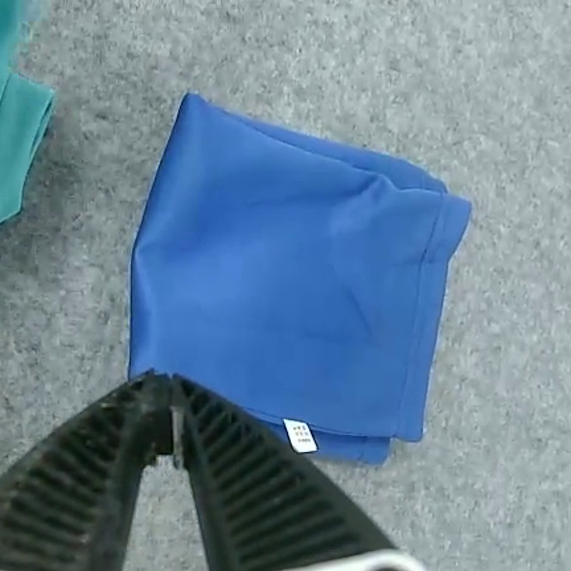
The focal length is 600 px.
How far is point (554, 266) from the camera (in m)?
0.404
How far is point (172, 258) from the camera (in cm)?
29.2
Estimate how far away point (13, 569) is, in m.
0.081
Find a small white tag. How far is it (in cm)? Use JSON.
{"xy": [300, 435], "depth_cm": 30.7}
